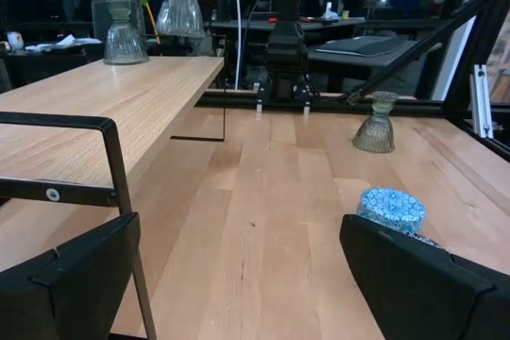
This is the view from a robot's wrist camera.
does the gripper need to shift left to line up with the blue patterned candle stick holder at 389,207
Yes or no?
No.
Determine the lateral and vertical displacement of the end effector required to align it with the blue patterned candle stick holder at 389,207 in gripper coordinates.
Right 181 millimetres and down 90 millimetres.
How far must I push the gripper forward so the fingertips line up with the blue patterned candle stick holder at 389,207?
Around 197 millimetres.
